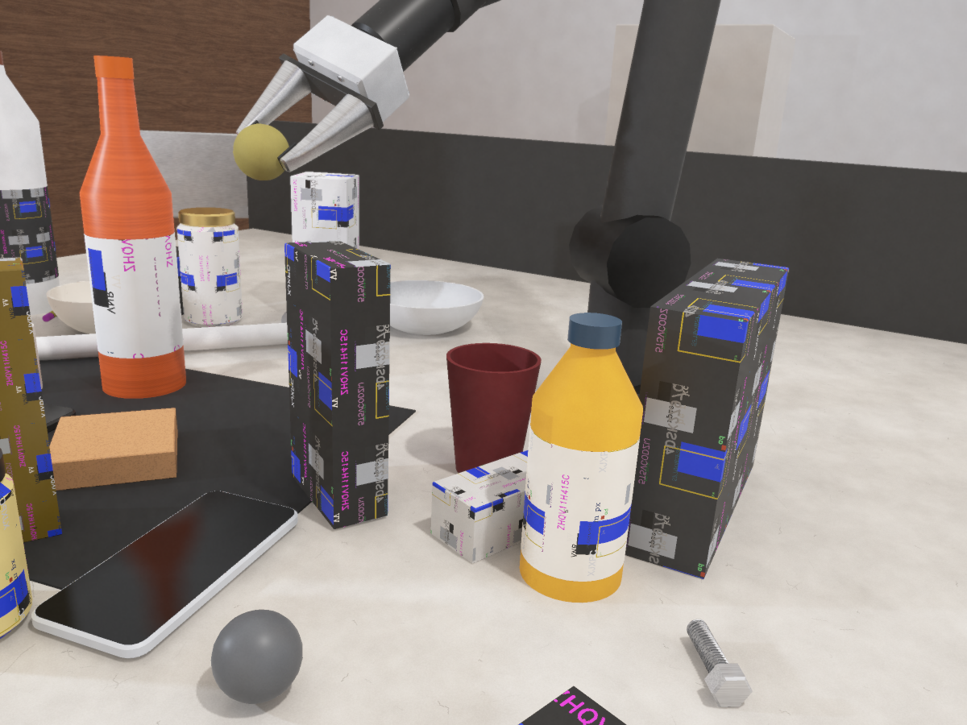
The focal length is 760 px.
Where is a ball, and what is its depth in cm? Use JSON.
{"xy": [256, 656], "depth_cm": 35.2}
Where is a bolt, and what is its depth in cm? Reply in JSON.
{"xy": [721, 673], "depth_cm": 38.1}
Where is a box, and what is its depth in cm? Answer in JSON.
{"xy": [702, 409], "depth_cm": 45.9}
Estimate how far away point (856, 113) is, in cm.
291.3
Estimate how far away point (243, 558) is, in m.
0.469
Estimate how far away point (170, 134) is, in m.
2.477
